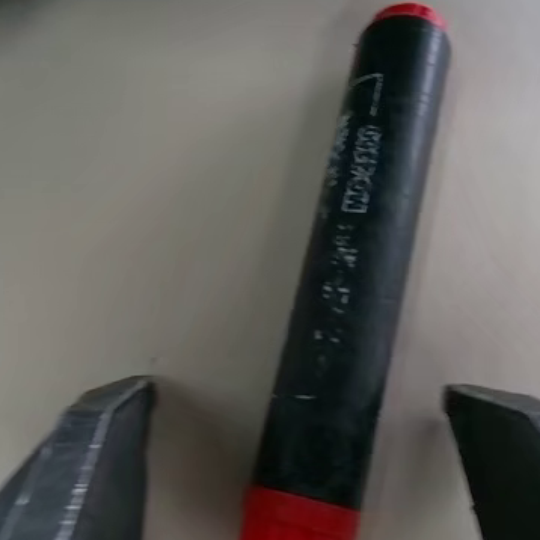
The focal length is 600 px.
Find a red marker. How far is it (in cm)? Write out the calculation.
Pixel: (347, 302)
Endpoints: (286, 336), (391, 357)
Apparent size = sqrt((391 - 286)**2 + (357 - 336)**2) = 107 px
Real size ~ 1.7 cm
Depth = focal length * real size / apparent size = 600 * 1.7 / 107 = 9.5 cm
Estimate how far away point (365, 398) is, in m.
0.093
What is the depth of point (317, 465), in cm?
9.0
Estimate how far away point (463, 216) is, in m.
0.111
